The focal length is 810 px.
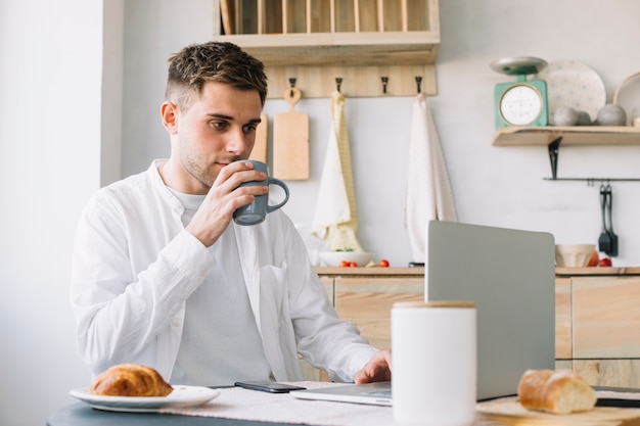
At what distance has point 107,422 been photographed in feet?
2.95

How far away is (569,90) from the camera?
337cm

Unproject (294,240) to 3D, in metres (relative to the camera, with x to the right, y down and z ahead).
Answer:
(-0.06, 0.07, 1.94)

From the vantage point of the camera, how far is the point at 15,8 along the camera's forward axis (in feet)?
10.2

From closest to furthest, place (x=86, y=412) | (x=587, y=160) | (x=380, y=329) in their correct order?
(x=86, y=412)
(x=380, y=329)
(x=587, y=160)

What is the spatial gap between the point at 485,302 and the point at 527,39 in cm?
262

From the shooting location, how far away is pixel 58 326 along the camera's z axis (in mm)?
2982

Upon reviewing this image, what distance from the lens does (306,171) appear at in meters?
3.39

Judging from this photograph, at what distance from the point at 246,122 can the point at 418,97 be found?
1.77 m

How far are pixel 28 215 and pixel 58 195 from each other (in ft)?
0.45

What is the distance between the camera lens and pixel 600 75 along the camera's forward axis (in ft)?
11.2

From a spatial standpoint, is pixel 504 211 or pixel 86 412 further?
pixel 504 211

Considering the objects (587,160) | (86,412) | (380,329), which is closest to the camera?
(86,412)

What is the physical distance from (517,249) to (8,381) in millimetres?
2412

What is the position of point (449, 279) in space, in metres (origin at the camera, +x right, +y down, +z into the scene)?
(0.16, 0.08, 0.99)

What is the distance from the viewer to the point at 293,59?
11.0 feet

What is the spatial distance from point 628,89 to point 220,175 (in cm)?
244

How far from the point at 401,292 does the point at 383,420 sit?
197cm

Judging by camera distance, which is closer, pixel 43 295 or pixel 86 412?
pixel 86 412

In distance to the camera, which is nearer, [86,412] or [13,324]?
[86,412]

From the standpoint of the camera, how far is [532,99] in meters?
3.23

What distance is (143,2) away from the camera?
3543 mm

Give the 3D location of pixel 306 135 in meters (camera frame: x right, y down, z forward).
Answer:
(-0.06, -0.33, 3.40)
